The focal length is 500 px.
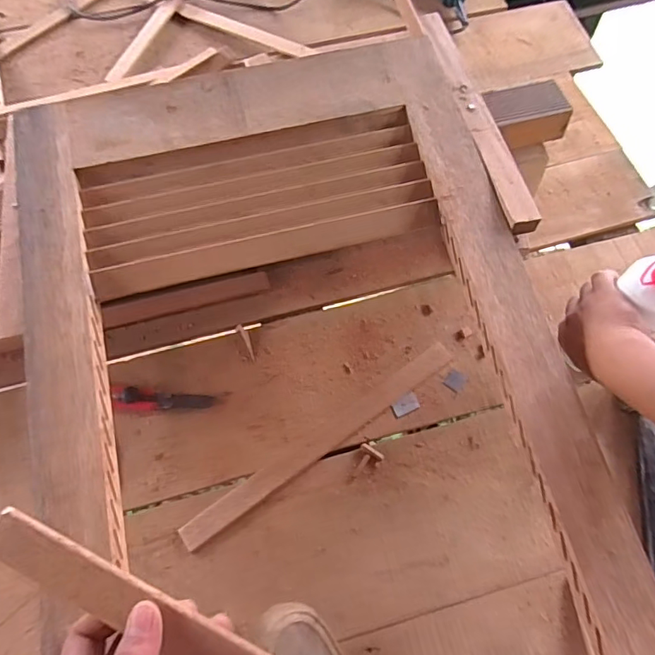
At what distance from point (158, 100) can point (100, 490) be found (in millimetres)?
427

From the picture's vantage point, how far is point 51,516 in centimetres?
42.7

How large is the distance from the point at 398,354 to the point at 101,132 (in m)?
0.440

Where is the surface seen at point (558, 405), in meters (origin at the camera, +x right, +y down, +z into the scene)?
(0.218, 0.074, 0.461)

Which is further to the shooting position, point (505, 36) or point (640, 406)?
point (505, 36)

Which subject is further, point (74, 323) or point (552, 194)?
point (552, 194)

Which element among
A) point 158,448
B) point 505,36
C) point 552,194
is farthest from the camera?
point 505,36

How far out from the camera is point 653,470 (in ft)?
1.853

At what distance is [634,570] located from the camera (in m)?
0.411

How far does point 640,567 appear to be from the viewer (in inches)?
16.20

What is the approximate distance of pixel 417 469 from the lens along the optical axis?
1.956ft

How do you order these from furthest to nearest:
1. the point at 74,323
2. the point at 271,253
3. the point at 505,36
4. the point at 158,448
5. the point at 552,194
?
the point at 505,36
the point at 552,194
the point at 158,448
the point at 271,253
the point at 74,323

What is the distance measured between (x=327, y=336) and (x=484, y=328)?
22.9 cm

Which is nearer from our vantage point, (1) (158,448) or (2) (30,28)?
(1) (158,448)

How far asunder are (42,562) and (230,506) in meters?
0.305

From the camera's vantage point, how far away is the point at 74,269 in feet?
1.691

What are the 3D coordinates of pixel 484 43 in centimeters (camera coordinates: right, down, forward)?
(28.6, -51.5, 91.1)

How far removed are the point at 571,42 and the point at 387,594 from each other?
3.207 ft

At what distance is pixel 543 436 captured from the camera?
0.452 metres

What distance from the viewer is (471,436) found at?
60.8cm

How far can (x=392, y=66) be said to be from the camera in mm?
599

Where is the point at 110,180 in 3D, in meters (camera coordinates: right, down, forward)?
(-0.237, -0.161, 0.557)

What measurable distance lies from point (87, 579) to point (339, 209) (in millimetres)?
413
